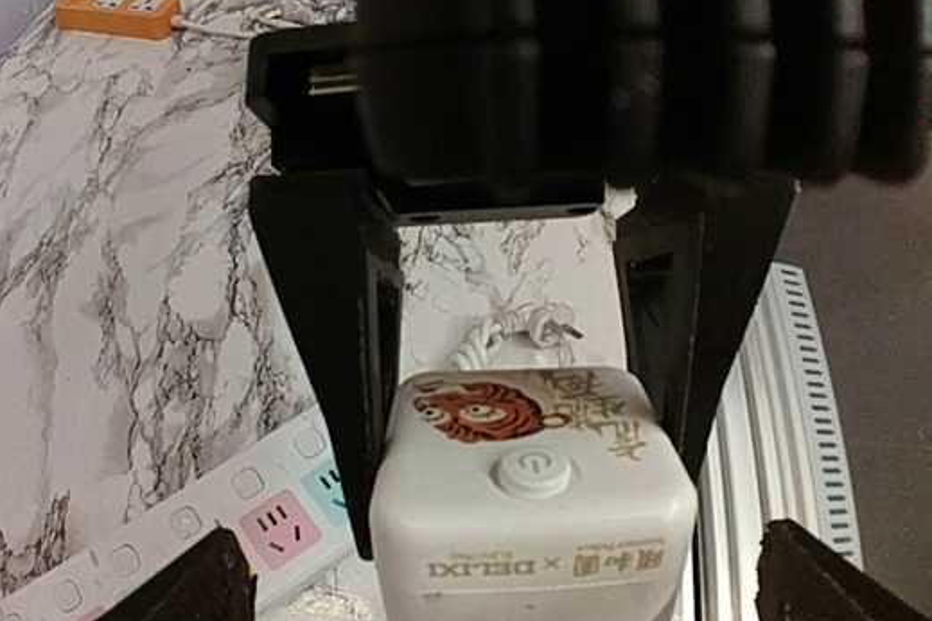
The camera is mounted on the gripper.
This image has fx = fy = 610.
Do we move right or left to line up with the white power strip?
Left!

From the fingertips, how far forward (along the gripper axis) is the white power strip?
That'd be 5.9 in.

